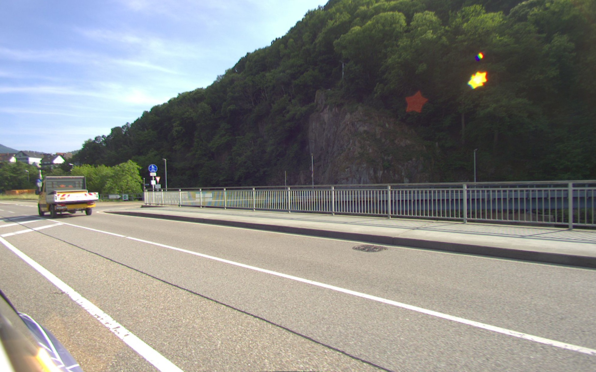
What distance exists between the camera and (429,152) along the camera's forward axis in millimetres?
63320

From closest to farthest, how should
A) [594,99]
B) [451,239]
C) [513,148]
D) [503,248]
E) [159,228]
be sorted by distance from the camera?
[503,248]
[451,239]
[159,228]
[594,99]
[513,148]

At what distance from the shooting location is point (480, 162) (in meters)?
61.4

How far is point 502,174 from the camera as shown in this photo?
58.9 metres

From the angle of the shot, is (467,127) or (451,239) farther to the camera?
(467,127)

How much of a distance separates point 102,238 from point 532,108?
63871 millimetres

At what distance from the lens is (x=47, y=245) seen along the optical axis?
28.5ft

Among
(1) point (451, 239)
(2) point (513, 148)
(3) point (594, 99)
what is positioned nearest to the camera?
(1) point (451, 239)

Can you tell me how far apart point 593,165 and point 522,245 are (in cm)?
5803

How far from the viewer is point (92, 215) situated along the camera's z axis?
59.8 feet

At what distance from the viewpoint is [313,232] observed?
931 cm

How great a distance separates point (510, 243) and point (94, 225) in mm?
15105

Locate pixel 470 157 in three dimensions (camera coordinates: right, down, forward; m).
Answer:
(35.80, -5.46, 62.55)

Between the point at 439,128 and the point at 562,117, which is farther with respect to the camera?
the point at 439,128

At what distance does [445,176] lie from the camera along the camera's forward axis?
62.3m

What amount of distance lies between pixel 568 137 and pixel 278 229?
62944mm

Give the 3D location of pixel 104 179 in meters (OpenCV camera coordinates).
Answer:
(-32.12, -1.00, 52.63)

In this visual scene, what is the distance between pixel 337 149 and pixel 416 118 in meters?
19.3

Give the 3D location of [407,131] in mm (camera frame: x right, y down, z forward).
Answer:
(25166, -11403, 68301)

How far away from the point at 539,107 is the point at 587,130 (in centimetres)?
845

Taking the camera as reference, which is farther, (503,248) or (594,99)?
(594,99)

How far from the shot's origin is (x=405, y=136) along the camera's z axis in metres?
68.1

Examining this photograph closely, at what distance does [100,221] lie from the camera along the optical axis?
1581 centimetres
